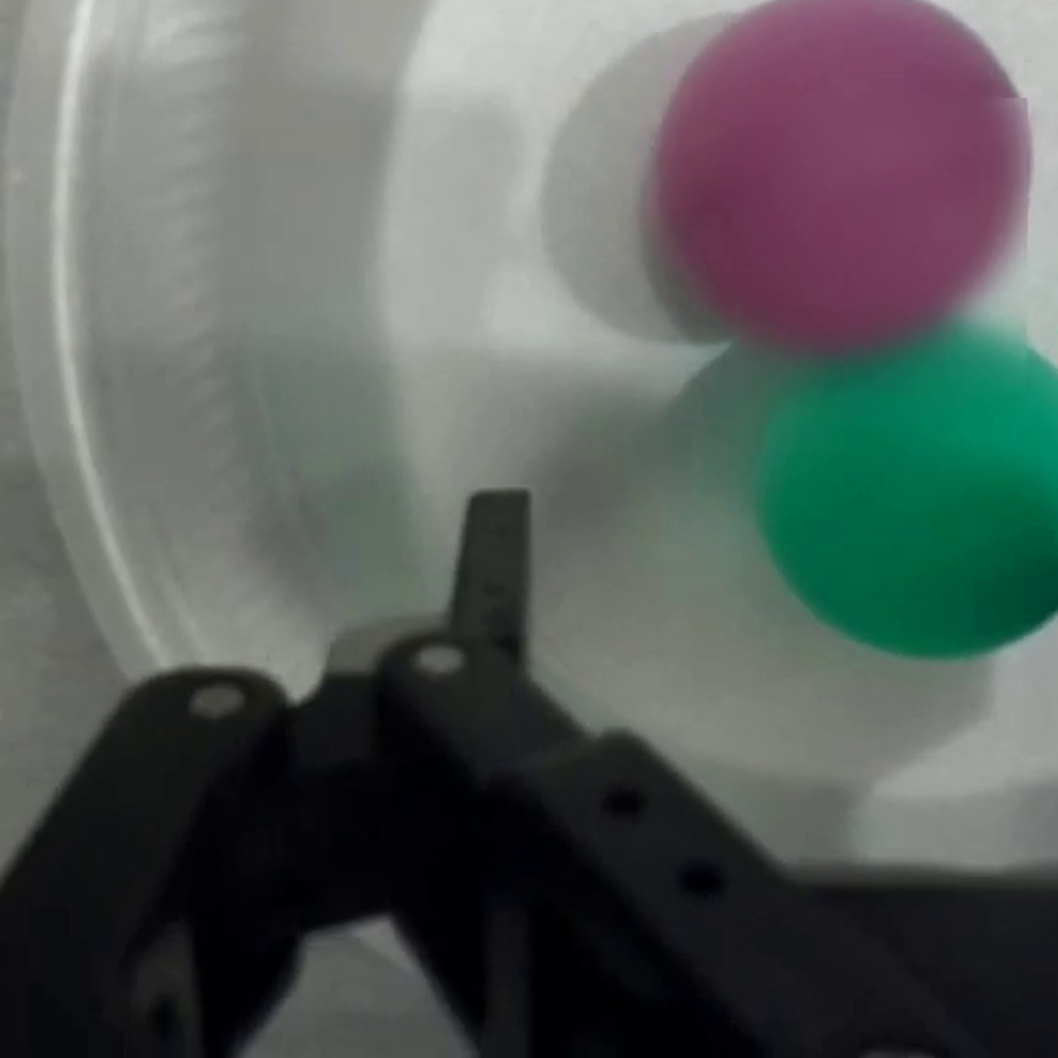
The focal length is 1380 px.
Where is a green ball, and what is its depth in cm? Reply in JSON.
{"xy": [938, 512], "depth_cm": 15.3}
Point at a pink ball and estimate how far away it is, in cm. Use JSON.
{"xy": [843, 163], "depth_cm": 13.9}
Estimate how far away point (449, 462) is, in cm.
18.0
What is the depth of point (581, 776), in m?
0.10
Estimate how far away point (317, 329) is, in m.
0.17
